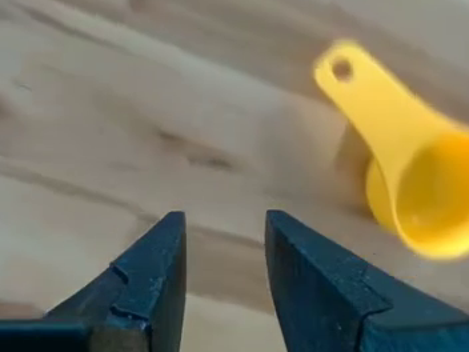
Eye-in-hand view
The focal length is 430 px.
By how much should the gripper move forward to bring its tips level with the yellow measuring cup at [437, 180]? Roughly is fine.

approximately 5 in

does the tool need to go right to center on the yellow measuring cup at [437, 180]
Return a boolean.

true

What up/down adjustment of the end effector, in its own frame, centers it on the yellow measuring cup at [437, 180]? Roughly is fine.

down 2 in

